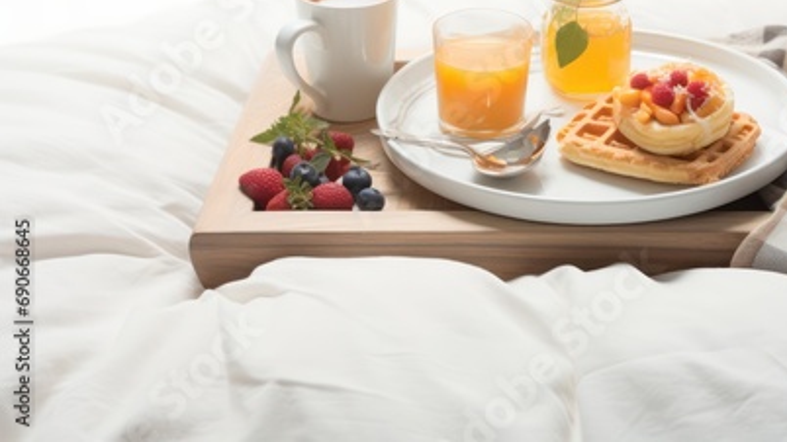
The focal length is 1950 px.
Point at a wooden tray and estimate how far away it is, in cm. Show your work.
Location: (425, 220)
Edges: (206, 200), (731, 251)
Span in pixels = √((731 - 206)² + (251 - 200)²) = 527 px
Real span ≈ 36.1 cm
Depth = focal length × real span / span in pixels = 1950 × 36.1 / 527 = 133.6 cm
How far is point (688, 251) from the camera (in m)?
1.34
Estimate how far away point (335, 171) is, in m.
1.43
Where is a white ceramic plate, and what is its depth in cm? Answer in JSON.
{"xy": [586, 184], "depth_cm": 137.7}
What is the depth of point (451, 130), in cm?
146.2
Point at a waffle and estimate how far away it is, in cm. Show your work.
Location: (645, 165)
Edges: (558, 141), (746, 157)
Span in pixels = √((746 - 558)² + (157 - 141)²) = 189 px
Real span ≈ 13.3 cm
Depth = focal length × real span / span in pixels = 1950 × 13.3 / 189 = 137.2 cm
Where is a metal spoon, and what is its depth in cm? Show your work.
Location: (490, 149)
Edges: (372, 132), (543, 153)
Span in pixels = √((543 - 372)² + (153 - 132)²) = 172 px
Real span ≈ 12.2 cm
Depth = focal length × real span / span in pixels = 1950 × 12.2 / 172 = 138.3 cm
